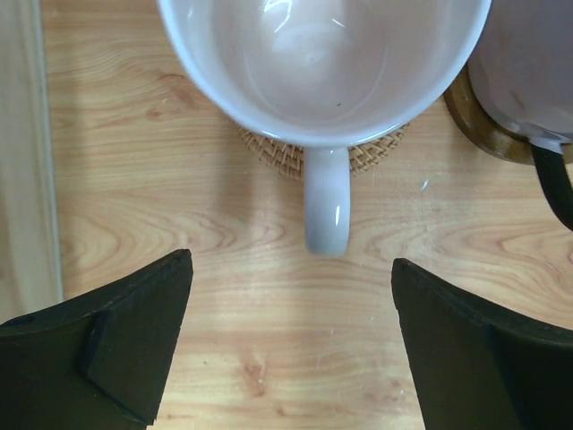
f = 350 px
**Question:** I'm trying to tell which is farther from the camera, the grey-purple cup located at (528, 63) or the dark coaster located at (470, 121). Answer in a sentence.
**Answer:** Comparing how far the grey-purple cup located at (528, 63) and the dark coaster located at (470, 121) are from the camera, the farther is the dark coaster.

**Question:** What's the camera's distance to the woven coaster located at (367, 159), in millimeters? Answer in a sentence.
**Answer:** The woven coaster located at (367, 159) lies at roughly 192 mm from the camera.

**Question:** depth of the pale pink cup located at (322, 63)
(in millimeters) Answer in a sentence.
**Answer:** The distance between the lens and the pale pink cup located at (322, 63) is 178 mm.

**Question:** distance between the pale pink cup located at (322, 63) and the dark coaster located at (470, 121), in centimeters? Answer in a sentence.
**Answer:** Between the pale pink cup located at (322, 63) and the dark coaster located at (470, 121), the distance is 8.1 cm.

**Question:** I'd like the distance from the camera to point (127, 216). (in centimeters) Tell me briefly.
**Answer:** Point (127, 216) is at a depth of 20.7 cm.

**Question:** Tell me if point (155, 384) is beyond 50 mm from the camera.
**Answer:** yes

